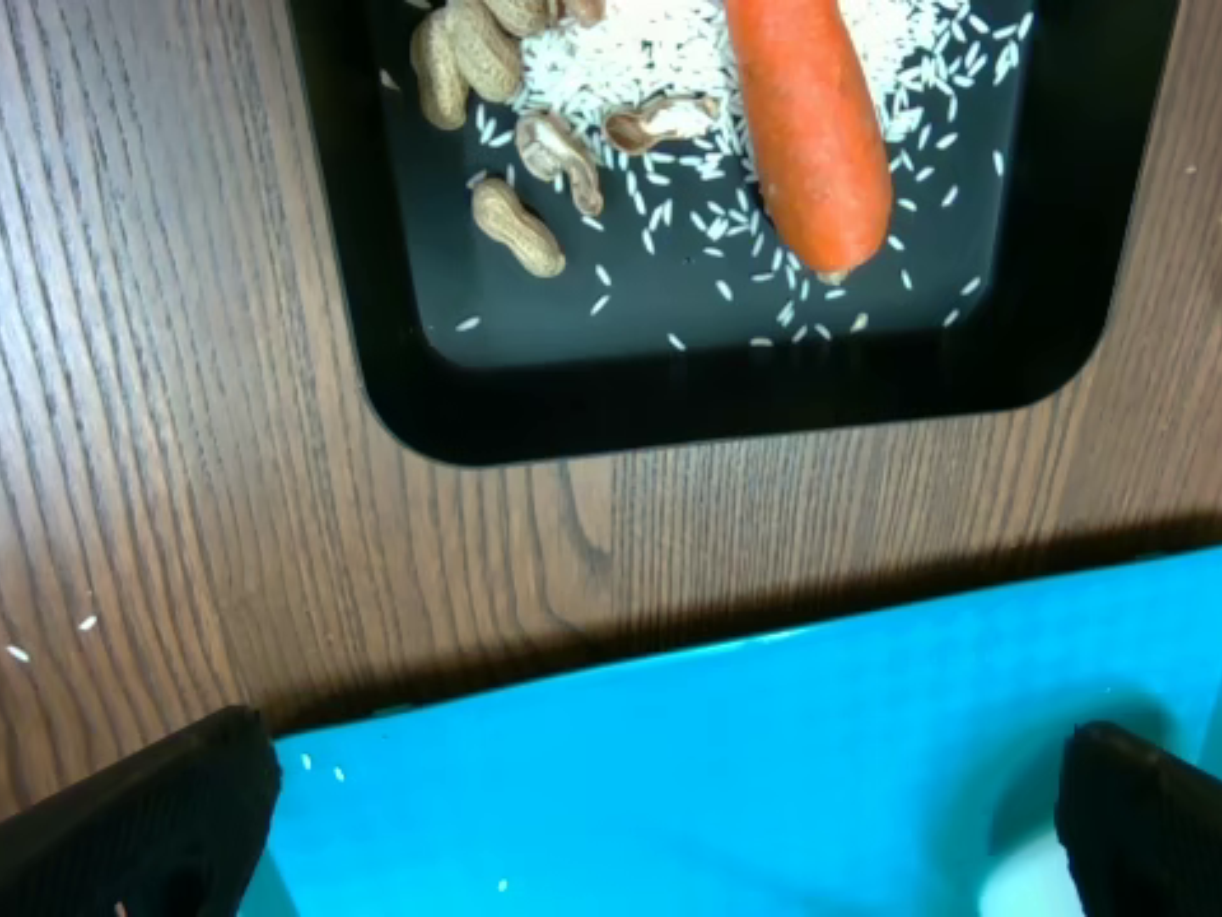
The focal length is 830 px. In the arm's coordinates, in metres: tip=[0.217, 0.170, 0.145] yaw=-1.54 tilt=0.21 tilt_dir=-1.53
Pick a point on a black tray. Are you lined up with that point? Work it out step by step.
Black tray: pixel (574, 385)
Where the gripper would land: (552, 347)
Gap right in the picture ≈ 0.005 m
Gap up in the picture ≈ -0.009 m
Picture right, in the arm's axes = (cos(yaw), sin(yaw)) = (cos(-1.54), sin(-1.54)) = (0.031, -1.000)
Picture up, in the arm's axes = (-sin(yaw), cos(yaw)) = (1.000, 0.031)
Move = gap right × picture right + gap up × picture up = 0.005 × (0.031, -1.000) + (-0.009) × (1.000, 0.031) = (-0.009, -0.005) m
Target = tip + move = (0.217, 0.170) + (-0.009, -0.005) = (0.208, 0.165) m
Length of the move = √((-0.009)² + (-0.005)²) = 0.010 m
Lined up (within 0.02 m)? 0.010 < 0.02, so yes
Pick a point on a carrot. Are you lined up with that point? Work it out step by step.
Carrot: pixel (810, 110)
Where the gripper would land: (552, 347)
Gap right in the picture ≈ 0.058 m
Gap up in the picture ≈ 0.062 m
Picture right, in the arm's axes = (cos(yaw), sin(yaw)) = (cos(-1.54), sin(-1.54)) = (0.031, -1.000)
Picture up, in the arm's axes = (-sin(yaw), cos(yaw)) = (1.000, 0.031)
Move = gap right × picture right + gap up × picture up = 0.058 × (0.031, -1.000) + 0.062 × (1.000, 0.031) = (0.064, -0.056) m
Target = tip + move = (0.217, 0.170) + (0.064, -0.056) = (0.281, 0.114) m
Length of the move = √(0.064² + (-0.056)²) = 0.085 m
Lined up (within 0.02 m)? 0.085 ≥ 0.02, so no
